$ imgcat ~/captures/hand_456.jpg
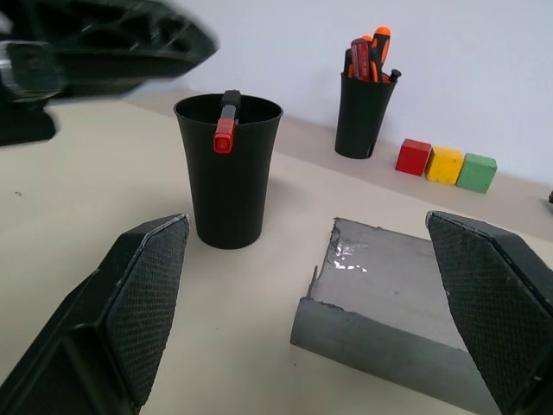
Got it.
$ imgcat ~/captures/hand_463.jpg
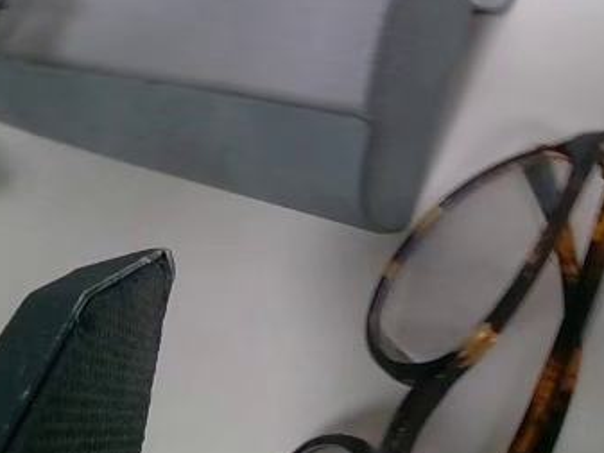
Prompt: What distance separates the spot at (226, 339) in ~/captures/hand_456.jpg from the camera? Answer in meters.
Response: The camera is 0.213 m from the spot at (226, 339) in ~/captures/hand_456.jpg.

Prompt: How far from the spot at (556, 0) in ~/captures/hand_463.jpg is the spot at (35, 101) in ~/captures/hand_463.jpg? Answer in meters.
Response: About 0.144 m apart.

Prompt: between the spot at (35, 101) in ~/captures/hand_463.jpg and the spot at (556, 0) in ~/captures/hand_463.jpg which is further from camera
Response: Probably the spot at (35, 101) in ~/captures/hand_463.jpg.

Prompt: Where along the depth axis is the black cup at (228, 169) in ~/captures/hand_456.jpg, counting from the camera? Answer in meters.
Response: Estimated at 0.244 m.

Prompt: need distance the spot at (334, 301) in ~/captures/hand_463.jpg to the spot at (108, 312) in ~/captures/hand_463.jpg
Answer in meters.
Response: That's roughly 0.085 m.

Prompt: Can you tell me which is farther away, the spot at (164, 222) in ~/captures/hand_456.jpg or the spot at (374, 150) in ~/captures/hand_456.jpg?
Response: The spot at (374, 150) in ~/captures/hand_456.jpg, it's more distant.

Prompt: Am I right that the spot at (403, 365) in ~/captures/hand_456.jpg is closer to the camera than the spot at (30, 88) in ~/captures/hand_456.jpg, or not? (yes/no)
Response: no

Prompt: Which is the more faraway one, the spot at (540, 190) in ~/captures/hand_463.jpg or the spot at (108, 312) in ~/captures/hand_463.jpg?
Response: Looks like the spot at (540, 190) in ~/captures/hand_463.jpg.

